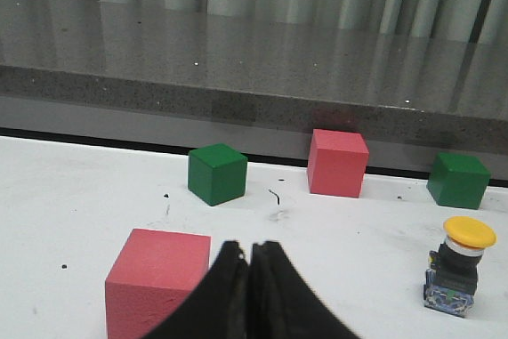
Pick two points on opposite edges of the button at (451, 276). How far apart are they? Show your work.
Actual size ≈ 8.1 cm
Opposite edges: (439, 310), (473, 218)
Size in pixels = √((473 - 439)² + (310 - 218)²) = 98 px
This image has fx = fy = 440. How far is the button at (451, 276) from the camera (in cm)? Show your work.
Depth = focal length · actual size / size in pixels = 440 · 8.1 / 98 = 36.4 cm
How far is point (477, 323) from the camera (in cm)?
35.8
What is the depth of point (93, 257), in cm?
38.5
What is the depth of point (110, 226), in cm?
42.9
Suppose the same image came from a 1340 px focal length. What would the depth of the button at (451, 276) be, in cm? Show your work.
Depth = focal length · actual size / size in pixels = 1340 · 8.1 / 98 = 110.8 cm
